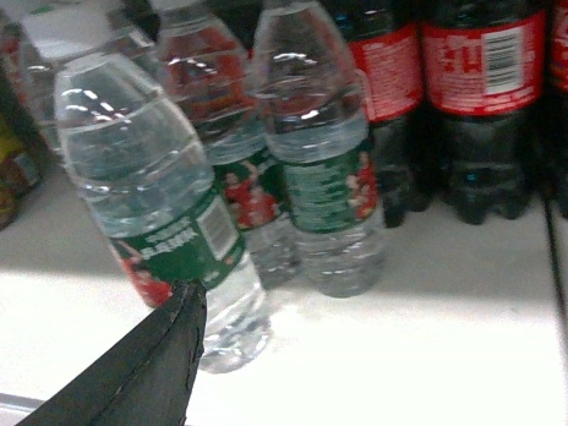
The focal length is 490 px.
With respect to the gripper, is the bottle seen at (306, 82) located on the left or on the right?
left

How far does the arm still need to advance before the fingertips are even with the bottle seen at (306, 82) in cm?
18.1

